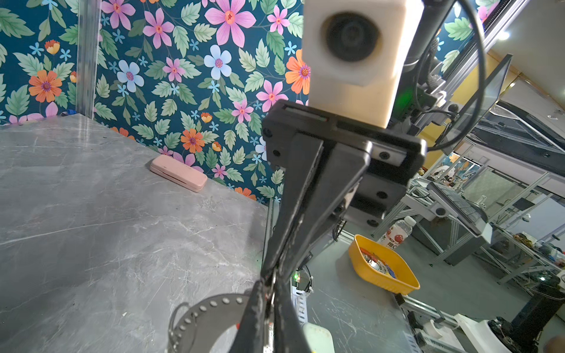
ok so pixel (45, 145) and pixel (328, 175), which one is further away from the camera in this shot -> pixel (45, 145)
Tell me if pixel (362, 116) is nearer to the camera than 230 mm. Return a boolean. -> true
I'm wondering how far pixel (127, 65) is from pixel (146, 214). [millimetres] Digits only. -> 478
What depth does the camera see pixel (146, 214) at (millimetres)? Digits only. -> 485
